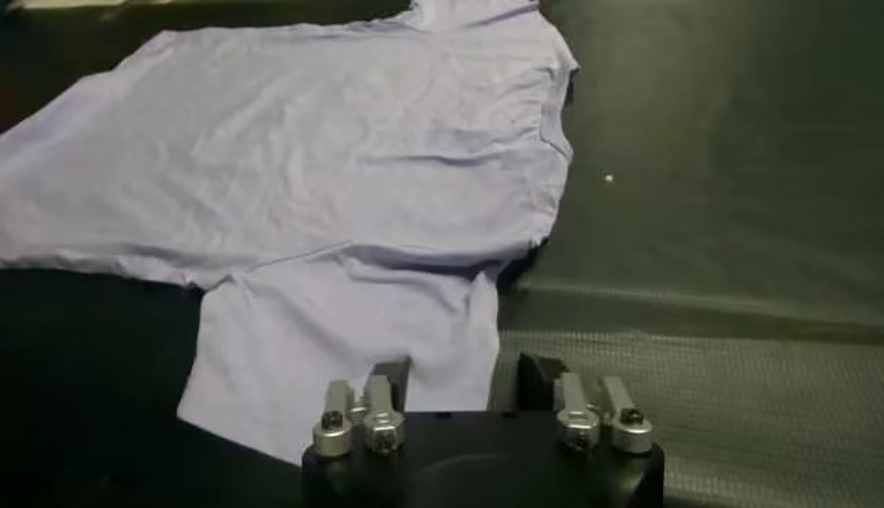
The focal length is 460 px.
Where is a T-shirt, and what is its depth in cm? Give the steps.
Location: (346, 207)
Edge pixels: (50, 269), (558, 206)
Apparent span = sqrt((558 - 50)**2 + (269 - 206)**2) = 512 px
Real span ~ 37.1 cm
Distance = focal length * real span / apparent span = 460 * 37.1 / 512 = 33.3 cm
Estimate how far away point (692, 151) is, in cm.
31.2
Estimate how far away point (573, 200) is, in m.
0.301
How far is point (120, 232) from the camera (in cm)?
33.6
